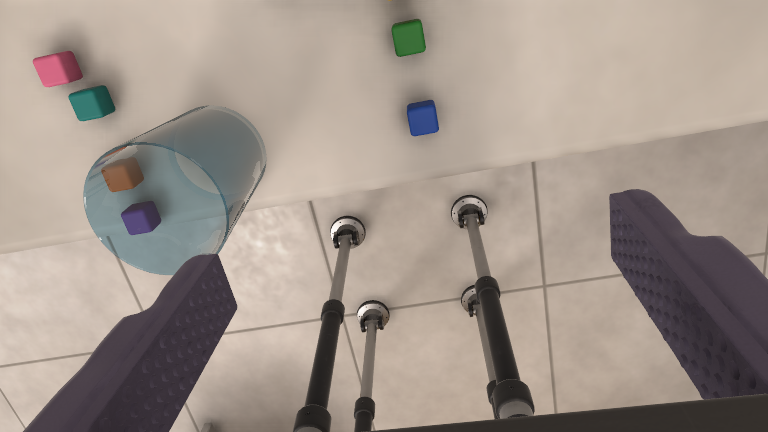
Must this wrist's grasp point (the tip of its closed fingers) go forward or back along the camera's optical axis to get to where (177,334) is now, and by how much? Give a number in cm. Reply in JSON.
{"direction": "back", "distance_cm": 2.5}

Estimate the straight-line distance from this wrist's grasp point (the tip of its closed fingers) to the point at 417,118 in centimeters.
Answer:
25.7

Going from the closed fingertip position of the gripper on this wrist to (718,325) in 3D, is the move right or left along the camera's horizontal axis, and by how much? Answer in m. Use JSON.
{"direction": "right", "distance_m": 0.049}

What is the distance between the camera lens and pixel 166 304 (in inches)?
5.20

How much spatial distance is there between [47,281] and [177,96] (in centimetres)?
146.0

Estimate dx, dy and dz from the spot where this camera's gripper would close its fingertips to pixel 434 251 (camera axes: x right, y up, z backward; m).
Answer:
(0.135, -0.089, -1.331)

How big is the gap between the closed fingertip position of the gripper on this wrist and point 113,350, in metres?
0.08

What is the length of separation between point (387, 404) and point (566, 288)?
2.260 feet

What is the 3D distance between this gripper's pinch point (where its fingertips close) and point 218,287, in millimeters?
56

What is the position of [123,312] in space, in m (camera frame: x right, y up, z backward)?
(-0.797, -0.295, -1.611)

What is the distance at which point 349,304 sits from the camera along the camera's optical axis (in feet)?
5.14

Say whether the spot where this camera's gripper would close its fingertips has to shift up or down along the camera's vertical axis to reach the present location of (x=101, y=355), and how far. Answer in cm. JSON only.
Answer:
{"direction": "down", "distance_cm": 2.0}

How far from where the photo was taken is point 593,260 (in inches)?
58.14

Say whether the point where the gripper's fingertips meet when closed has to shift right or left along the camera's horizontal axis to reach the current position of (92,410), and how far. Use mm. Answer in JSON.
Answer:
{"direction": "left", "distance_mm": 63}

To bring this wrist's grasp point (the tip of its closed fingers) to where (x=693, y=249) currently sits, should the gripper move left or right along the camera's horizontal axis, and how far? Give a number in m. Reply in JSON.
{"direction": "right", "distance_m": 0.056}

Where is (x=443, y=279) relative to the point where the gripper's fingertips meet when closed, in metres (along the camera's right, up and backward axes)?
(0.165, -0.172, -1.368)

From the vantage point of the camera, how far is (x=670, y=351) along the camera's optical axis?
1596mm

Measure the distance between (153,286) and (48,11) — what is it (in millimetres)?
1303

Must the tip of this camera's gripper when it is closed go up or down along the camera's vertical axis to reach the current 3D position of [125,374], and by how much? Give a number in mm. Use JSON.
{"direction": "down", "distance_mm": 22}

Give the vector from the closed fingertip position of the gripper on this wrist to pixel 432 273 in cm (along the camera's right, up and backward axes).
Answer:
(13.2, -15.4, -136.1)
